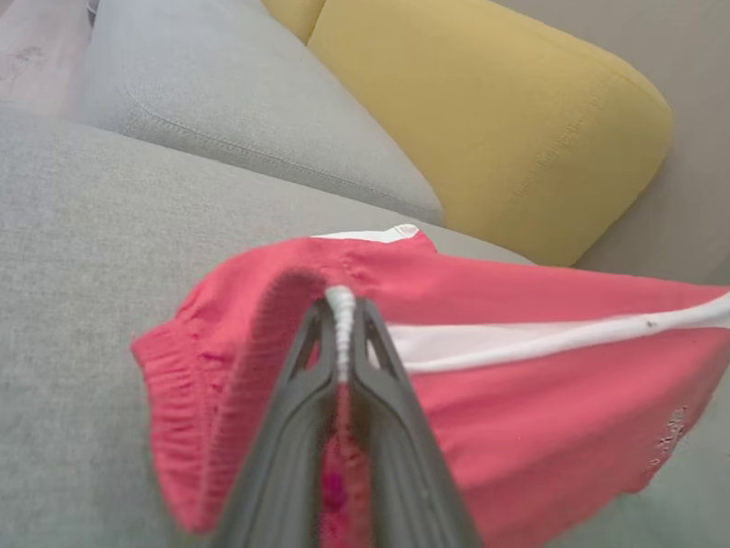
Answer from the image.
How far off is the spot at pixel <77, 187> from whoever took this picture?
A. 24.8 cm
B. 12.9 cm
A

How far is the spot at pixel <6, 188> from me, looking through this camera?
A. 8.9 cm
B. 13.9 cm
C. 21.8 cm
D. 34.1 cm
C

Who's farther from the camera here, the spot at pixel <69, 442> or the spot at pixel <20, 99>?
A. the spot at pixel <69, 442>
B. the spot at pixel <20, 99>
B

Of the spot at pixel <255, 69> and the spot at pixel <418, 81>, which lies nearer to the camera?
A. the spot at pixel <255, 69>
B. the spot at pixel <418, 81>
A

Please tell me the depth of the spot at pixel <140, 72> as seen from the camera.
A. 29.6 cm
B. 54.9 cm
B

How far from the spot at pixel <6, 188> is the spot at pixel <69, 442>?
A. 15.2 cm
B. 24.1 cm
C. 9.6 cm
A

